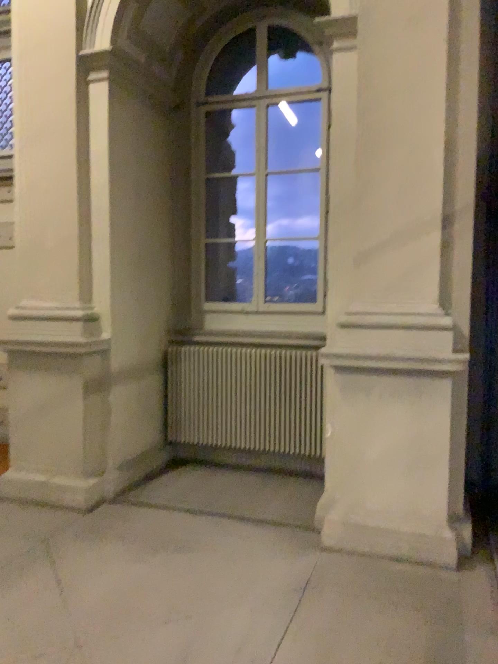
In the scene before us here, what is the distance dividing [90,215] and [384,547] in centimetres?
321

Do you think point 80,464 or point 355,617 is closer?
point 355,617

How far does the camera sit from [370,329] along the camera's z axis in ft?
11.6

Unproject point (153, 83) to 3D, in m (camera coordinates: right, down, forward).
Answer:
(-0.81, -2.07, 4.73)

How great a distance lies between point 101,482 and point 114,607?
1519 millimetres

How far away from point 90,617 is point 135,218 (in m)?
3.09

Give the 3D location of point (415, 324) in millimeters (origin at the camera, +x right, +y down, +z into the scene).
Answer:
(1051, -3, 3475)

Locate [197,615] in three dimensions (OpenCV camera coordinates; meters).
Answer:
(-0.27, 1.53, 2.91)

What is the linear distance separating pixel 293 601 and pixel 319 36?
12.0ft

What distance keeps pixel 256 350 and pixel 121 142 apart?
2.09 meters

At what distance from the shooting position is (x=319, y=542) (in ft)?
12.1

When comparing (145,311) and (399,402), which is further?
(145,311)

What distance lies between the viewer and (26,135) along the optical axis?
171 inches

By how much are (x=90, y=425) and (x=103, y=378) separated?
1.25 ft

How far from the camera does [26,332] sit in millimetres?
4293

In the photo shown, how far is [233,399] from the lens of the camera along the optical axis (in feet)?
16.3

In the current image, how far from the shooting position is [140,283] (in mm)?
4871

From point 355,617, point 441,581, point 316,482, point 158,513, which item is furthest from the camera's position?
point 316,482

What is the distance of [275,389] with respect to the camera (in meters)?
4.83

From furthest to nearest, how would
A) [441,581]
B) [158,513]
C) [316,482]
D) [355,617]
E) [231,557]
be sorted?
1. [316,482]
2. [158,513]
3. [231,557]
4. [441,581]
5. [355,617]

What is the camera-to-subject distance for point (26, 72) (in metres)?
4.29

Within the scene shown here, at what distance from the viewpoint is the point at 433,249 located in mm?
3514

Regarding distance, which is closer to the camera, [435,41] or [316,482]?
[435,41]
